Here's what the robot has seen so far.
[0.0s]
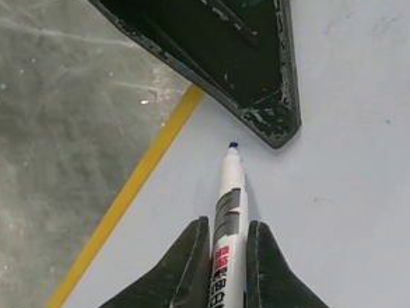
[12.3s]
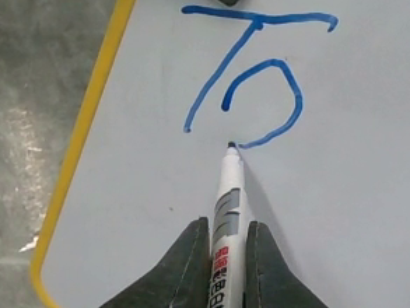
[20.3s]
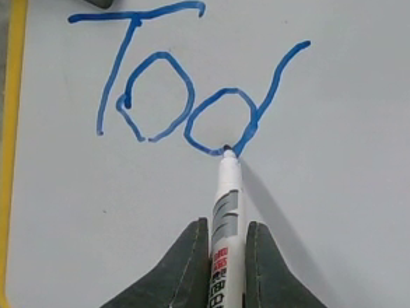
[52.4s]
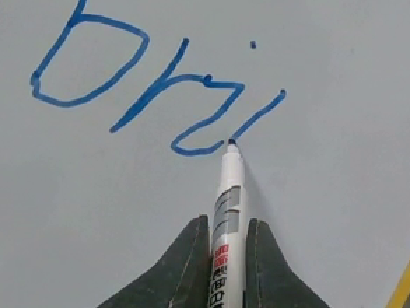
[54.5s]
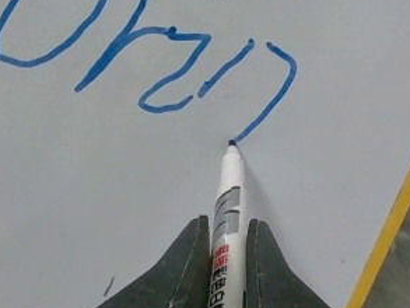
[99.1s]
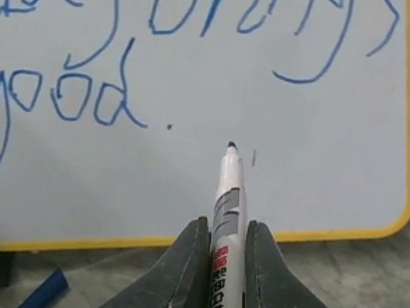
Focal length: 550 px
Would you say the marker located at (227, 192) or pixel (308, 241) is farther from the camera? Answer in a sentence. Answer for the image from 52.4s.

The more distant is pixel (308, 241).

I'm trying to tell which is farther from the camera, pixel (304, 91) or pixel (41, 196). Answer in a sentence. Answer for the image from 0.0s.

The more distant is pixel (41, 196).

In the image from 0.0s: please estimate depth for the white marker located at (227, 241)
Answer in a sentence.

The depth is 0.144 m.

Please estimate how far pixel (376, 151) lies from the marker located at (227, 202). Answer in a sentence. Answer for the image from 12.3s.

My estimate is 0.058 m.

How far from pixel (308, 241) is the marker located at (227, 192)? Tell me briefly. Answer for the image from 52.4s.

Around 0.061 m.

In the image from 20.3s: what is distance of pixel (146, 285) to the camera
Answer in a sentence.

Pixel (146, 285) sits about 0.102 m away.

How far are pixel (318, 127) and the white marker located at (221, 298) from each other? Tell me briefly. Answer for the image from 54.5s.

approx 0.100 m

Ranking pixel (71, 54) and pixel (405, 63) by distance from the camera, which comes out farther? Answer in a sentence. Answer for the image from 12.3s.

Pixel (71, 54) is deeper.

